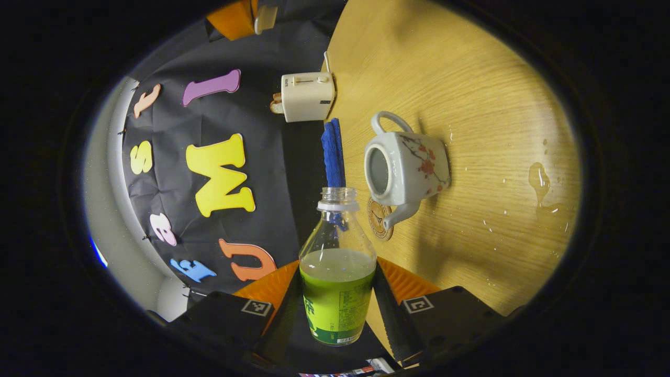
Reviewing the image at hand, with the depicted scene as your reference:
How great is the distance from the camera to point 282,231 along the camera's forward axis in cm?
64.7

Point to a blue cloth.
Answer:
(332, 154)

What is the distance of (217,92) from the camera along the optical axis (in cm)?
43.9

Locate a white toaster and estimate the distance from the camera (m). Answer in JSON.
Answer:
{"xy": [307, 96], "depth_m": 0.362}

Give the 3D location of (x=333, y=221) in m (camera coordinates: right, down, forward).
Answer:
(0.000, 0.022, 0.108)

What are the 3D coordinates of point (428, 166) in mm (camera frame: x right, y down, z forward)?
(64, -20, 99)

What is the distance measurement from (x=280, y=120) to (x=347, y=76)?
335mm

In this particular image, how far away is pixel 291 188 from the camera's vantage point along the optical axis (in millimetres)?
610

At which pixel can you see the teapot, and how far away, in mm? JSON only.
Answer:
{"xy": [408, 167], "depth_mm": 95}

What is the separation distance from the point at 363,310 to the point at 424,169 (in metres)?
0.130

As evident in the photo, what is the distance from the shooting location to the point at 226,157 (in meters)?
0.532

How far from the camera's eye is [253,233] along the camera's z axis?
0.635 m

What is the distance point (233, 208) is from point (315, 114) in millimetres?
512

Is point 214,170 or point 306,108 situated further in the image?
point 214,170

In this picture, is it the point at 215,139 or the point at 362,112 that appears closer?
the point at 362,112

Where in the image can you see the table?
(471, 104)

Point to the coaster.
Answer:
(378, 222)

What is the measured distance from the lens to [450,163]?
4.38 inches

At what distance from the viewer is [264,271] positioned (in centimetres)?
69.0

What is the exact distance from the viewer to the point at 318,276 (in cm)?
9.5

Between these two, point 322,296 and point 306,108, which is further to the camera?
point 306,108

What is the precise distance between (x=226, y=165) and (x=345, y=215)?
618 mm

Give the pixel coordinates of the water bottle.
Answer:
[337,272]
